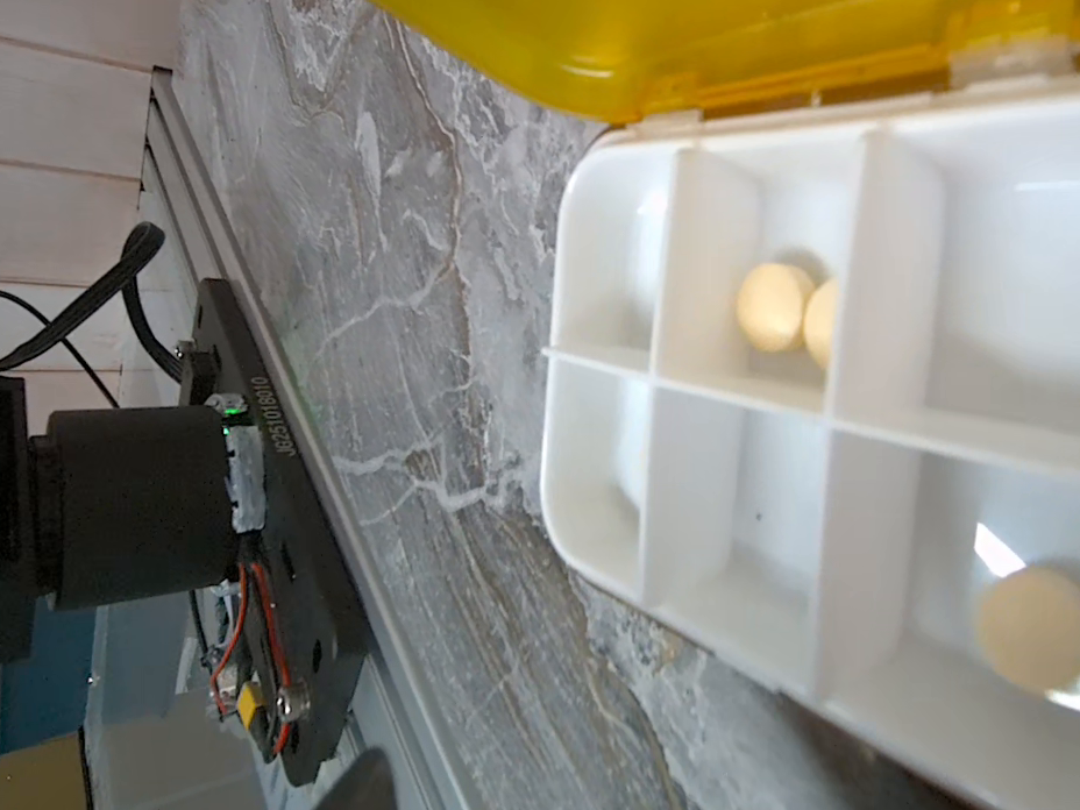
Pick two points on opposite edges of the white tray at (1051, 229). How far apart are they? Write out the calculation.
Physical span: about 6.4 cm
Edges: (859, 735), (942, 95)
Span in pixels = sqrt((942 - 859)^2 + (735 - 95)^2) = 645 px
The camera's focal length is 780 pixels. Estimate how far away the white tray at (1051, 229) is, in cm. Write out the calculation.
Depth = focal length * physical span / span in pixels = 780 * 6.4 / 645 = 7.7 cm
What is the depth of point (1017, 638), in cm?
8.1
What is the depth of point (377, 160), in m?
0.22
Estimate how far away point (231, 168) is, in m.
0.34
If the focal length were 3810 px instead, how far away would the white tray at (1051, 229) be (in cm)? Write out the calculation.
Depth = focal length * physical span / span in pixels = 3810 * 6.4 / 645 = 37.8 cm
